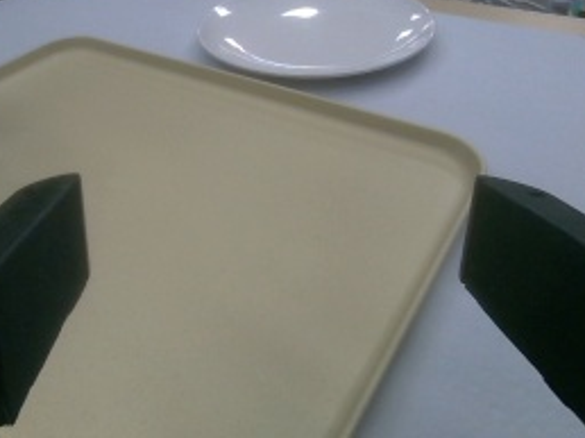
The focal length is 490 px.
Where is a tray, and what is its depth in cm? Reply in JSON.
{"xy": [180, 200], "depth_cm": 29.3}
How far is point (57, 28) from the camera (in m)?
0.515
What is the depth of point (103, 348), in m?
0.221
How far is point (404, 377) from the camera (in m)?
0.203
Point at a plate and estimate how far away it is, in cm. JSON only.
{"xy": [316, 28], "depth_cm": 46.6}
